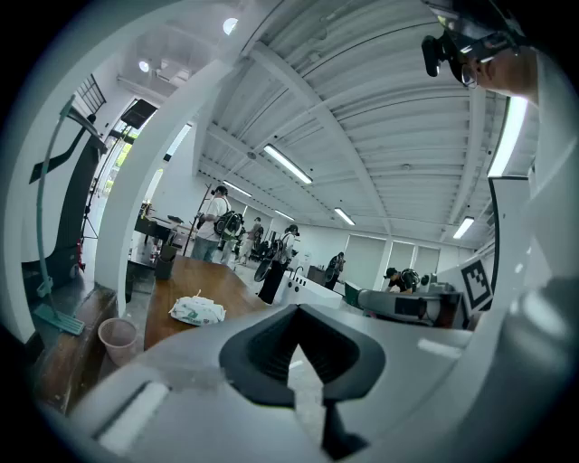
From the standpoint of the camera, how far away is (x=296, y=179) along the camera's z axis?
131.53 inches

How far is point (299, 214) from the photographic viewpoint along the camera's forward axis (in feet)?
17.39

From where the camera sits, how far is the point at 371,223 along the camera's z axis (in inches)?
165.42

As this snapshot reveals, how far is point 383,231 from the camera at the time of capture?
163.07 inches

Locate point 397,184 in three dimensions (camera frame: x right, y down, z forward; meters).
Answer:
(2.001, -0.945, 2.163)

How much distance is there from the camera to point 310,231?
220.89 inches

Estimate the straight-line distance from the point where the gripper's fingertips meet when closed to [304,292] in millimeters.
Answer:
2367

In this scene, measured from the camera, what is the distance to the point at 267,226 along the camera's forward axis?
513.9 centimetres

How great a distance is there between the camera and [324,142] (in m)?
1.93

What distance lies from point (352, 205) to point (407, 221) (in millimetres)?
1647

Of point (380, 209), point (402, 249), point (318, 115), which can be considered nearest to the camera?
point (318, 115)

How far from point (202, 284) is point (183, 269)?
0.712 ft

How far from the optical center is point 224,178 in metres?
3.97

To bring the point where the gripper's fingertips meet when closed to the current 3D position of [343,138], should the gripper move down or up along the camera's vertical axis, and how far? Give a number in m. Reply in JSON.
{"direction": "up", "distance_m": 1.381}

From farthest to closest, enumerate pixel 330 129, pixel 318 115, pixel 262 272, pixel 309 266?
pixel 309 266
pixel 262 272
pixel 330 129
pixel 318 115

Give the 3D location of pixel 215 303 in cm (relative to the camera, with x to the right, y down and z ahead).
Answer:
(-37.0, 33.4, 56.7)

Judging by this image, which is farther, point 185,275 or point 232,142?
point 232,142

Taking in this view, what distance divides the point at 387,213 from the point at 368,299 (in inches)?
161.92

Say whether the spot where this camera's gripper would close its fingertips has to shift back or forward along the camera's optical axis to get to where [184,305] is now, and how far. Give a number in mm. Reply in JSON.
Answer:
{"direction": "forward", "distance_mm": 253}

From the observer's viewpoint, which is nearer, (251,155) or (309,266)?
(251,155)

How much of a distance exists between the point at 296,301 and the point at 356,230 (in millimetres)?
3492

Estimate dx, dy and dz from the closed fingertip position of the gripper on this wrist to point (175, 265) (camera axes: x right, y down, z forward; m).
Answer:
(-0.792, 0.157, 0.633)

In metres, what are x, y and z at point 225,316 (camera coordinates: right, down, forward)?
(-0.291, 0.356, 0.508)

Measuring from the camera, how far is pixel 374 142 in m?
1.57

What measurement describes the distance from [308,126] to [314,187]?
1821 mm

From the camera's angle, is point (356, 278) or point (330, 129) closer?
point (330, 129)

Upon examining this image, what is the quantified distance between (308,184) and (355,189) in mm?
1144
